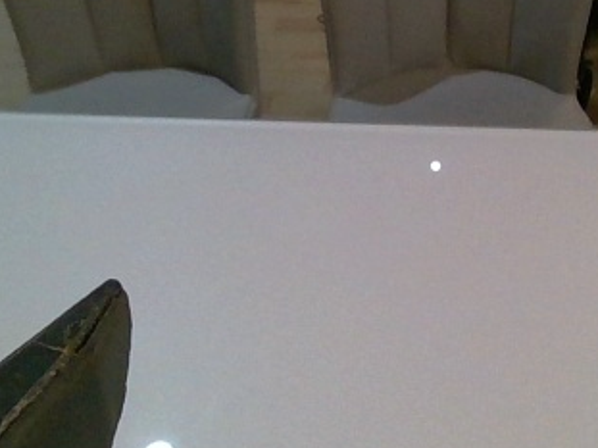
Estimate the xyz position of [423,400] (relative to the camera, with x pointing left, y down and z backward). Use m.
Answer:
(-0.085, 0.118, -0.523)

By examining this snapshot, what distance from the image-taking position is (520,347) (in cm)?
55.1

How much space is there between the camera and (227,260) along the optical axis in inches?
25.76

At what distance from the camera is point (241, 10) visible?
3.695ft

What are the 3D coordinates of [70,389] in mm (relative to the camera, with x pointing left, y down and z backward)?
(24, 18, -88)

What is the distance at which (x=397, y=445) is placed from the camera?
19.58 inches

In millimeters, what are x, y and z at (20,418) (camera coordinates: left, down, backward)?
(27, 19, -80)

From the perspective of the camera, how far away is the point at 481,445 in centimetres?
49.1

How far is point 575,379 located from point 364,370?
14.6 centimetres

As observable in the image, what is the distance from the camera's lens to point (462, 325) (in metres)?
0.573

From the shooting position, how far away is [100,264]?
664 mm

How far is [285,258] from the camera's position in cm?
65.0

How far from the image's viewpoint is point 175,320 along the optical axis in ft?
1.981
